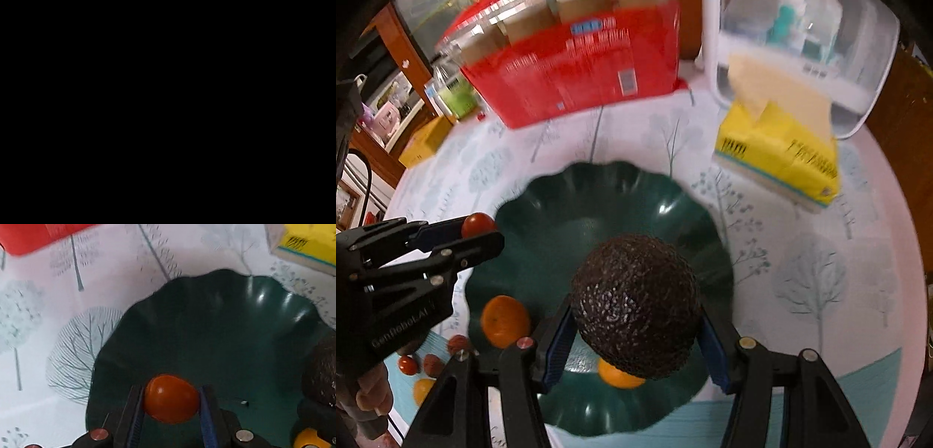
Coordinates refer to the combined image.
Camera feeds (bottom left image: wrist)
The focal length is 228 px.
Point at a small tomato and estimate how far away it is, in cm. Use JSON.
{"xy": [171, 399], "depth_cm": 10.3}
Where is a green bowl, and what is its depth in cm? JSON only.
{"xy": [243, 314], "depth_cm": 19.7}
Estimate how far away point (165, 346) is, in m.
0.183
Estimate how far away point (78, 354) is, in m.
0.186
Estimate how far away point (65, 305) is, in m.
0.203
